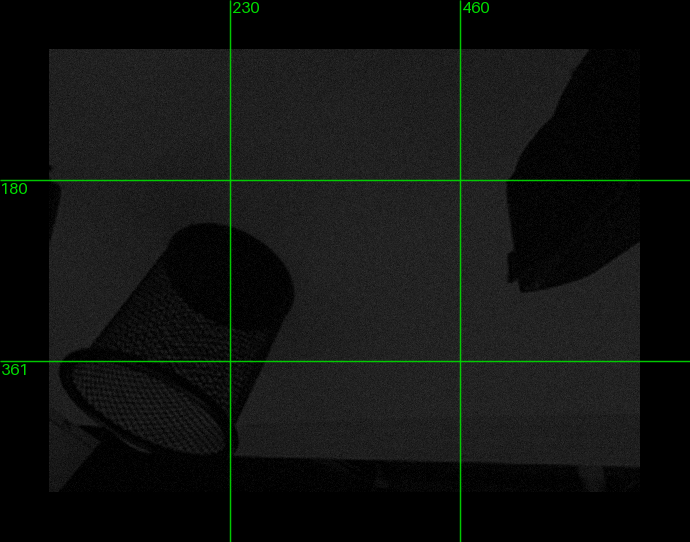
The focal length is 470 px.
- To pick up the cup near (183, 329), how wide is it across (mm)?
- 76 mm.
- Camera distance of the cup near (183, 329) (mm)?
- 211 mm.
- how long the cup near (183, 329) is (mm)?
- 127 mm.
